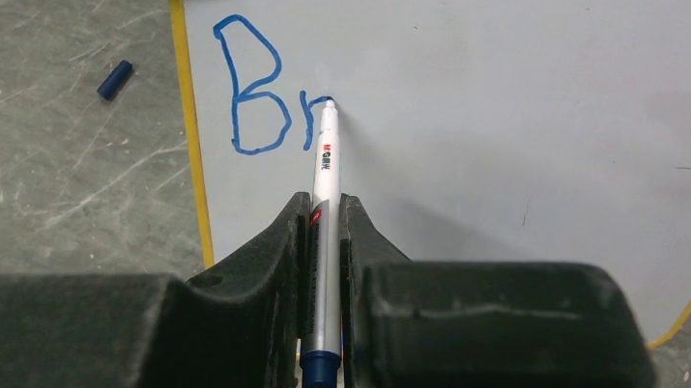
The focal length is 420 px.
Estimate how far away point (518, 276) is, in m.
0.035
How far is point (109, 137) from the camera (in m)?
0.381
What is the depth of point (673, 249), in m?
0.277
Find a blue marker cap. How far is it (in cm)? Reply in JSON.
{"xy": [110, 86], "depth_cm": 39.1}
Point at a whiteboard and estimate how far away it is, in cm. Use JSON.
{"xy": [534, 84], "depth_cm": 21.2}
